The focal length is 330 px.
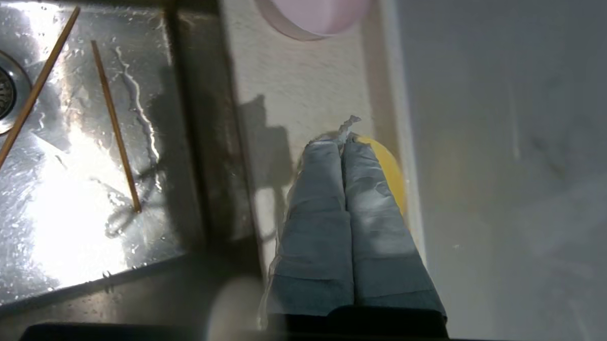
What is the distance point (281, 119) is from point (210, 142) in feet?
0.401

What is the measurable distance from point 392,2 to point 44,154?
0.453m

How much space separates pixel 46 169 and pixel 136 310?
0.212m

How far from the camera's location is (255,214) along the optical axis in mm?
328

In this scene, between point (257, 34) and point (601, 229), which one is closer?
point (601, 229)

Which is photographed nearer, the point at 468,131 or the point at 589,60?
the point at 589,60

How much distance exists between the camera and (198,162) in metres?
0.471

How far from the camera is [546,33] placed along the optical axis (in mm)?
229

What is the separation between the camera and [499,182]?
0.917 feet

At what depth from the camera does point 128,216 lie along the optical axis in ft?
1.466

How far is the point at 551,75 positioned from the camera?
0.231 m

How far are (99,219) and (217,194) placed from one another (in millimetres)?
162

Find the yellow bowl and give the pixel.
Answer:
[389, 173]

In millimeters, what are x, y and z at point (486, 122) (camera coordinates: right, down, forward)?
(159, -42, 281)

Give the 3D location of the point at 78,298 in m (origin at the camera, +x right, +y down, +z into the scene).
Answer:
(-0.286, 0.163, 0.415)

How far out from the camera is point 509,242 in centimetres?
28.0

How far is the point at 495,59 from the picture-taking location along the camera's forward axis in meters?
0.265
